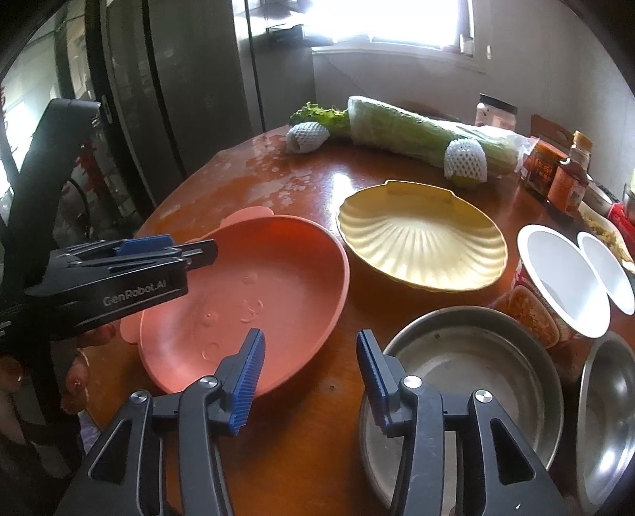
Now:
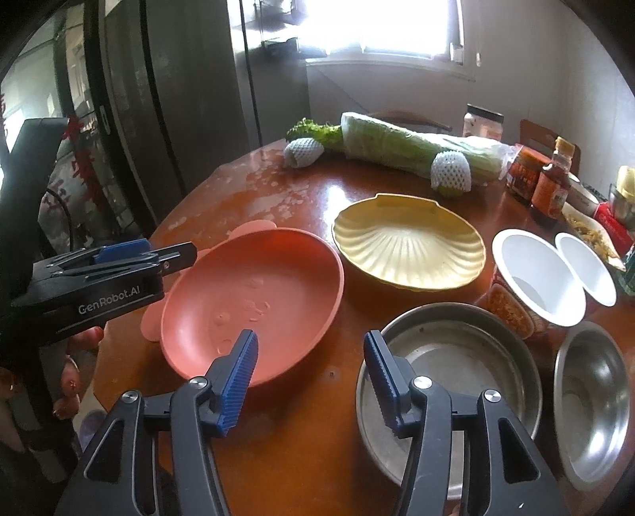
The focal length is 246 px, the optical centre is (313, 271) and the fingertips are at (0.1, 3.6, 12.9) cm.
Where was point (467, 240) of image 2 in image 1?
[487, 235]
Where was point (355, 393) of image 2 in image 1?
[357, 410]
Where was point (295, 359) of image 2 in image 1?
[295, 366]
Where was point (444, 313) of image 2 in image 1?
[463, 318]
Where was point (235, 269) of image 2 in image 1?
[226, 261]
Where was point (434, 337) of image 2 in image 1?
[451, 345]
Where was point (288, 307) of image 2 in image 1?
[286, 306]
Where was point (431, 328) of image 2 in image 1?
[448, 335]
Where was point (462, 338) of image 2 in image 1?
[481, 347]
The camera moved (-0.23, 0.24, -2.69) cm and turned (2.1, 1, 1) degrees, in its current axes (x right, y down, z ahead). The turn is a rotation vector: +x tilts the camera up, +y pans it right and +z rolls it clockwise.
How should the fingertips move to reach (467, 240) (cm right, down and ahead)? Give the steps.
Same point in image 1: (487, 235)
Lens distortion: too large to triangulate
Estimated depth ≈ 21.6 cm
Right of the camera ≈ 15.9 cm
Down from the camera ≈ -3.2 cm
From the fingertips = (right, down, depth) - fingertips = (15.9, -3.2, 21.6) - (0.1, 3.6, 12.9) = (15.8, -6.8, 8.7) cm
Between the fingers? no
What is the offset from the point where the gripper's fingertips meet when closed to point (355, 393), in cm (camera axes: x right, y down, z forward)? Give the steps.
Same point in image 1: (357, 410)
Lens distortion: too large to triangulate
Estimated depth ≈ 14.6 cm
Right of the camera ≈ 2.7 cm
Down from the camera ≈ 8.0 cm
From the fingertips = (right, down, depth) - fingertips = (2.7, 8.0, 14.6) - (0.1, 3.6, 12.9) = (2.6, 4.4, 1.7) cm
Between the fingers? no
